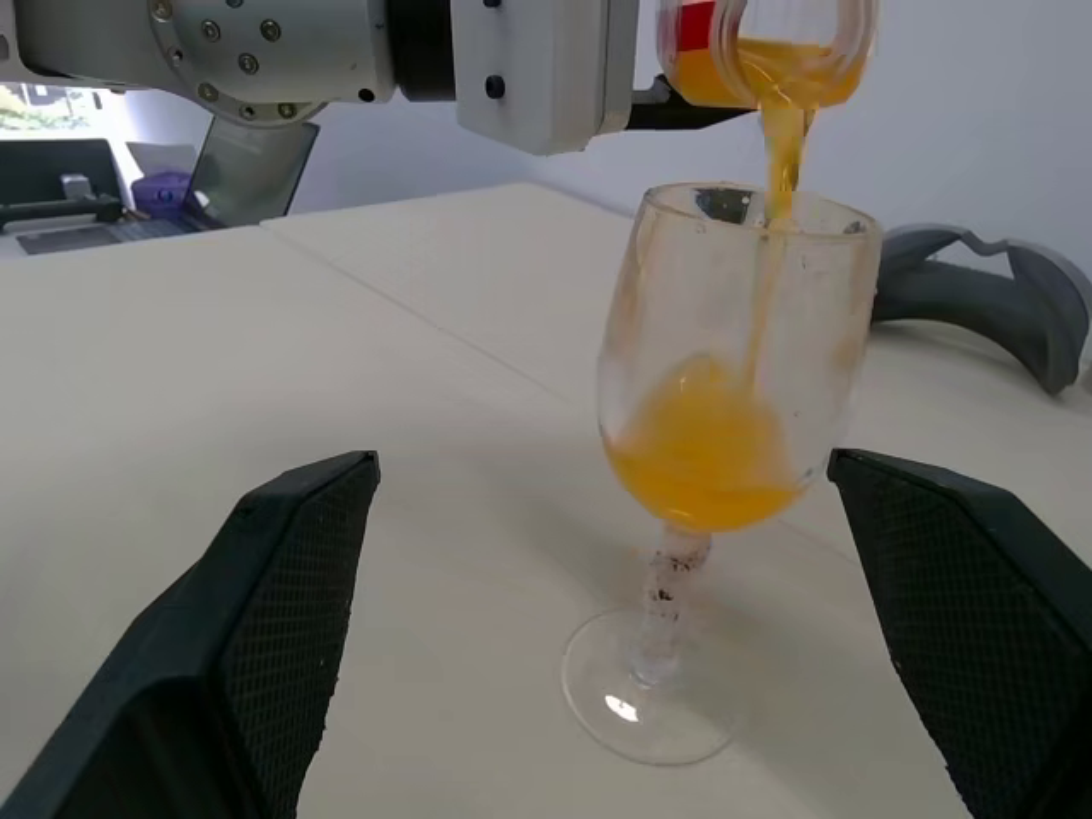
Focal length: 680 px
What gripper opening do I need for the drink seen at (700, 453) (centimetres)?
4.3 centimetres
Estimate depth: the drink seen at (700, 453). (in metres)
0.172 metres
